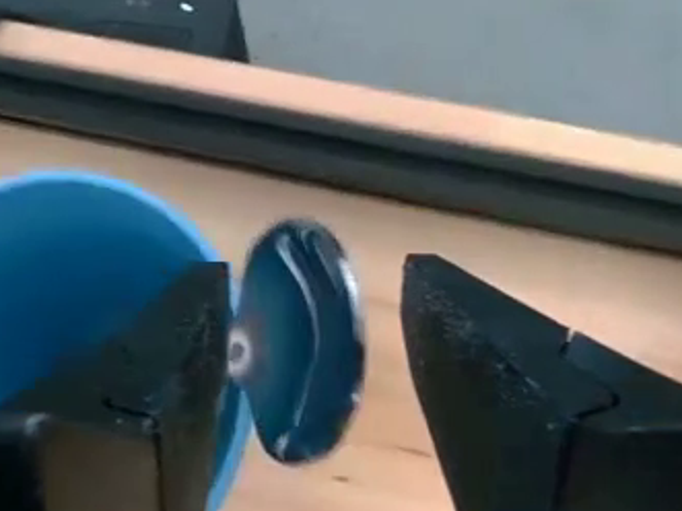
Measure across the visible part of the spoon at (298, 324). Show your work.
Physical size ≈ 4.9 cm
Edge pixels: (298, 219), (298, 462)
Apparent size = 462 - 219 = 243 px
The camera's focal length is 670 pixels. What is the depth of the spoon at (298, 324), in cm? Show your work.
Depth = focal length × physical size / apparent size = 670 × 4.9 / 243 = 13.5 cm
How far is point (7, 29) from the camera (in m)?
0.26
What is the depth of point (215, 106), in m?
0.24
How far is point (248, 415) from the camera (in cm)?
13.2
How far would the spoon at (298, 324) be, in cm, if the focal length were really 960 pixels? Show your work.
Depth = focal length × physical size / apparent size = 960 × 4.9 / 243 = 19.4 cm
